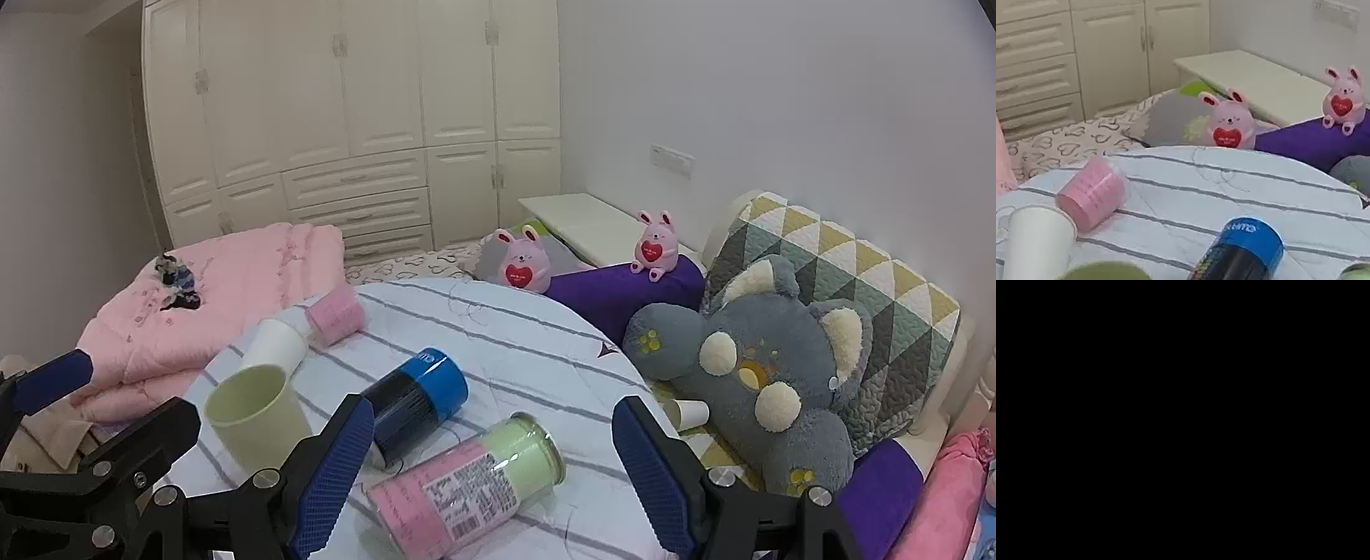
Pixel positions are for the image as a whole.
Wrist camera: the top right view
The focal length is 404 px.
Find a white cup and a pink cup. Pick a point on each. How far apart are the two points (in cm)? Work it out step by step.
White cup: pixel (1035, 259), depth ~ 34.3 cm
Pink cup: pixel (1094, 194), depth ~ 43.9 cm
Gap across the image ~ 6.6 cm
Depth gap = 43.9 - 34.3 = 9.6 cm
Total distance = sqrt(gap across the image**2 + depth gap**2) = sqrt(6.6**2 + 9.6**2) = 11.6 cm
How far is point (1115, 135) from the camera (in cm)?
160.2
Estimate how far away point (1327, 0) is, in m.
1.354
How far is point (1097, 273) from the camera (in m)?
0.272
